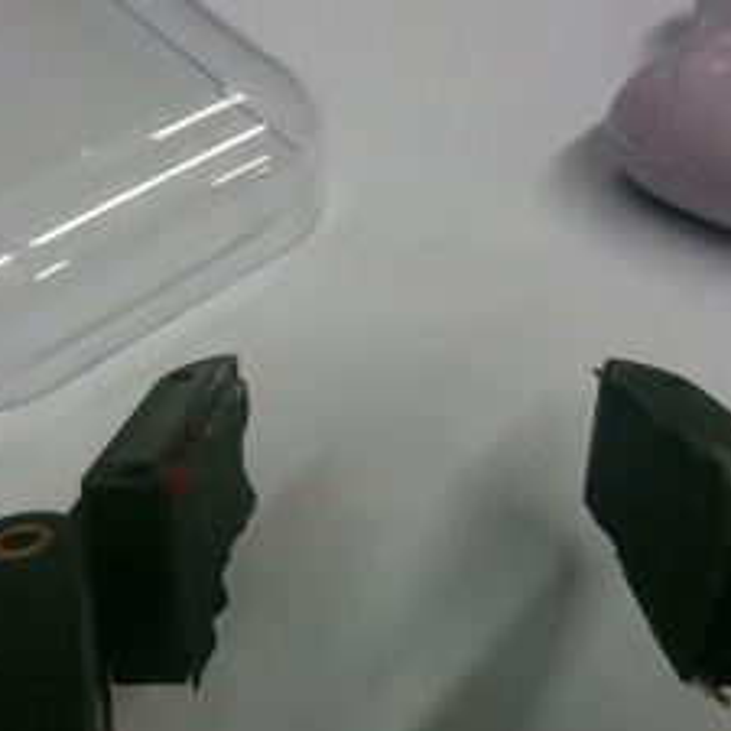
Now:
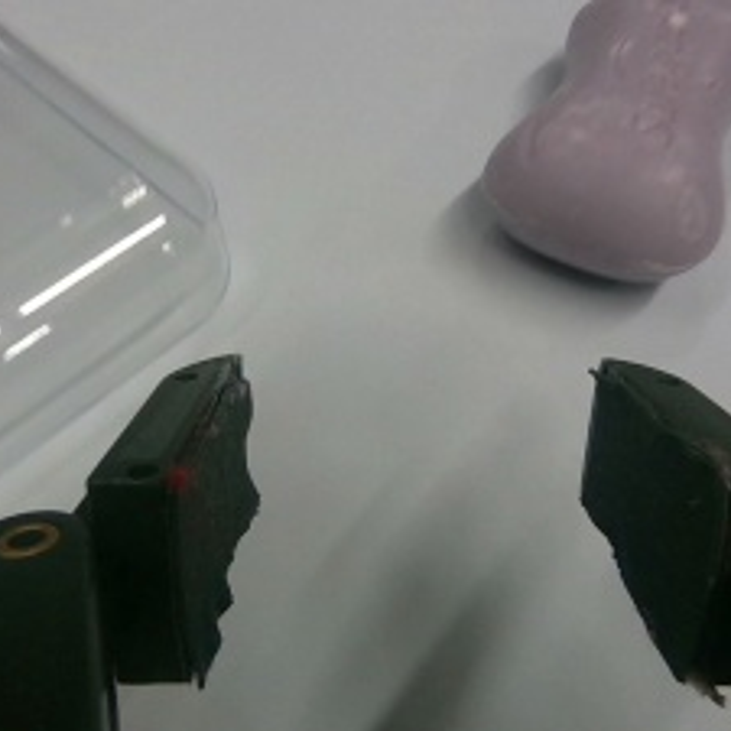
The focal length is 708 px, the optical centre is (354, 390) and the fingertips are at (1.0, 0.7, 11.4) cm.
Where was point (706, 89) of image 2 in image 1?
out of view
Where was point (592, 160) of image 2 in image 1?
out of view
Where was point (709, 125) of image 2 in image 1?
out of view
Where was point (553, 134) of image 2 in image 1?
[699, 64]
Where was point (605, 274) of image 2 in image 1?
out of view
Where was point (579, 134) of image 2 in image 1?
[729, 64]
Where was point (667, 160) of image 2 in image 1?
out of view
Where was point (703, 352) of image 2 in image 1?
out of view
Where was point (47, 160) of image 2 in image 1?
[132, 68]
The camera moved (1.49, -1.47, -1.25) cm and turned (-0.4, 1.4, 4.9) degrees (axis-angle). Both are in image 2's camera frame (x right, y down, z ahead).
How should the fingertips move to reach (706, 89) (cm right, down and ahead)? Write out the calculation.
In image 1: out of view, so can't triangulate
Estimated depth: about 15.2 cm
Right of the camera = (x - centre x) * depth / focal length = (706 - 354) * 15.2 / 708 = 7.6 cm
Down from the camera = (y - centre y) * depth / focal length = (89 - 390) * 15.2 / 708 = -6.5 cm
From the fingertips = (right, down, depth) - fingertips = (7.6, -6.5, 15.2) - (1.0, 0.7, 11.4) = (6.6, -7.2, 3.8) cm
Is that point where the fingertips would close? no
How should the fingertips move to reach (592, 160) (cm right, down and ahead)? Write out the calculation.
In image 1: out of view, so can't triangulate
Estimated depth: about 14.0 cm
Right of the camera = (x - centre x) * depth / focal length = (592 - 354) * 14.0 / 708 = 4.7 cm
Down from the camera = (y - centre y) * depth / focal length = (160 - 390) * 14.0 / 708 = -4.5 cm
From the fingertips = (right, down, depth) - fingertips = (4.7, -4.5, 14.0) - (1.0, 0.7, 11.4) = (3.7, -5.2, 2.6) cm
Is that point where the fingertips would close? no
